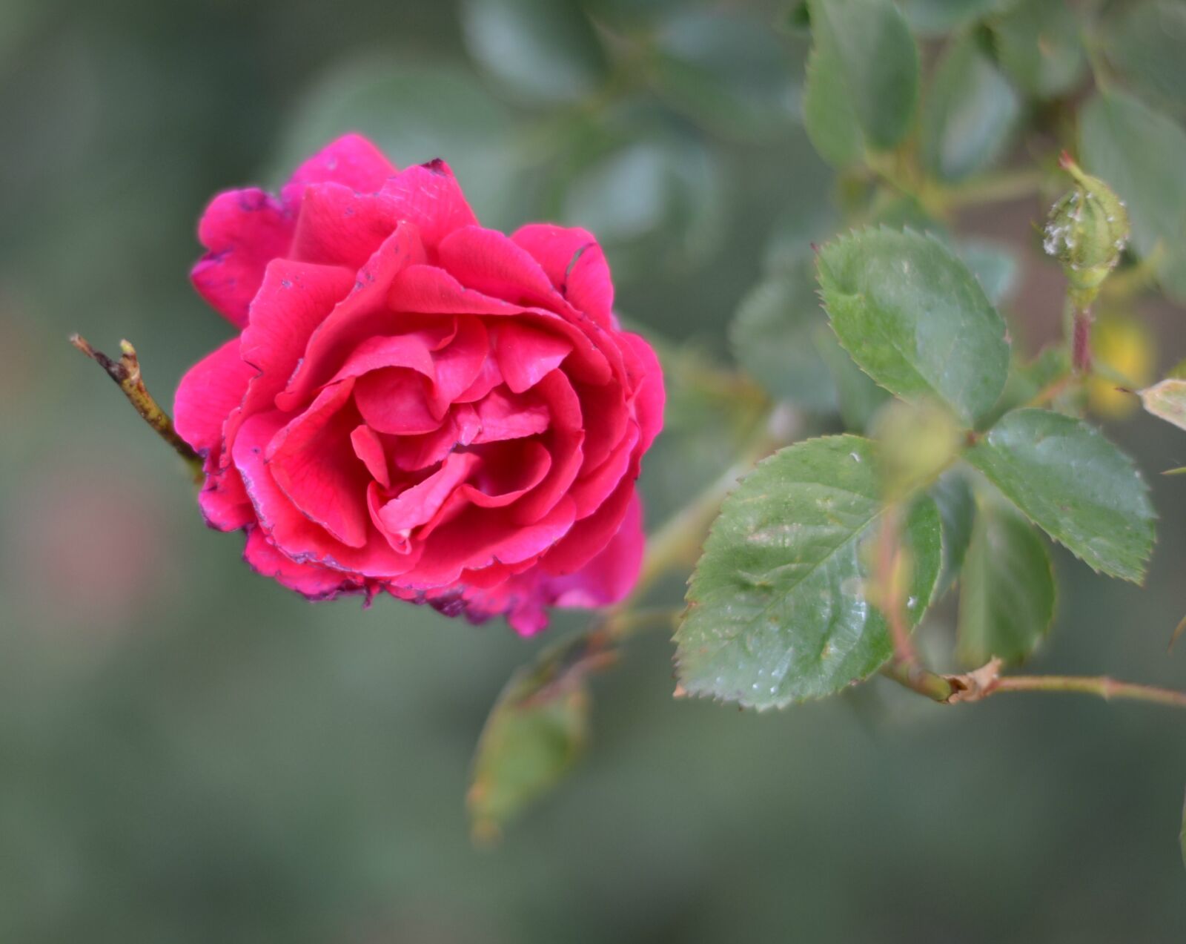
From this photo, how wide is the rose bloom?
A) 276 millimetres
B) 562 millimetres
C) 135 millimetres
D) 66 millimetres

D) 66 millimetres

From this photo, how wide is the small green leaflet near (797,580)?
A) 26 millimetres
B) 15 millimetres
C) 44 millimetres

A) 26 millimetres

